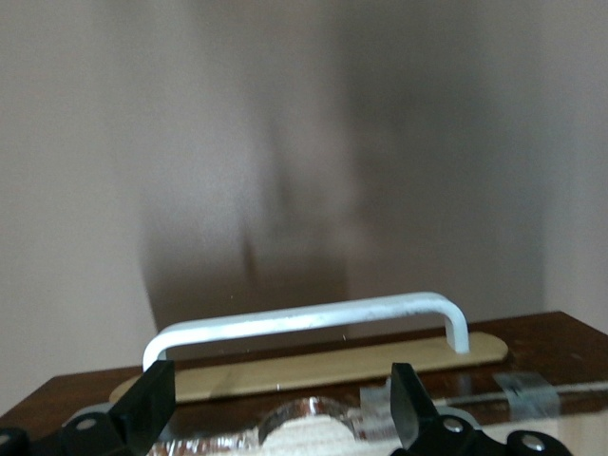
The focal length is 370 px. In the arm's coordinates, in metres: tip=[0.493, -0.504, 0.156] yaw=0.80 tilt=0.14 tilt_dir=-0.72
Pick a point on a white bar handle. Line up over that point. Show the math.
White bar handle: at (308, 322)
Spot straight below the gripper: (293, 259)
Offset right in the image ≈ 0.011 m
Offset up in the image ≈ 0.012 m, ignoring height (the point only appears below the landing spot because of the viewpoint)
Image right, in the arm's axes = (cos(yaw), sin(yaw)) = (cos(0.80), sin(0.80)) = (0.697, 0.717)
Image up, in the arm's axes = (-sin(yaw), cos(yaw)) = (-0.717, 0.697)
Move = offset right × image right + offset up × image up = 0.011 × (0.697, 0.717) + 0.012 × (-0.717, 0.697) = (-0.001, 0.016) m
Target = tip + move = (0.493, -0.504) + (-0.001, 0.016) = (0.492, -0.488) m
Distance to move = √((-0.001)² + 0.016²) = 0.016 m
Lined up before the move (within 0.02 m)? 0.016 < 0.02, so yes
